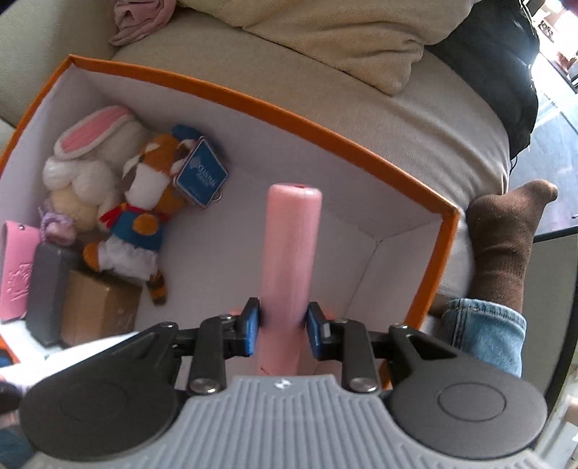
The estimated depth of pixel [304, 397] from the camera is 5 cm.
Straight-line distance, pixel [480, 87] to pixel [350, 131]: 26 cm.
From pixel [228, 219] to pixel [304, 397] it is 19 cm.
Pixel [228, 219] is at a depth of 23 cm.
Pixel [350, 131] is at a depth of 25 cm.
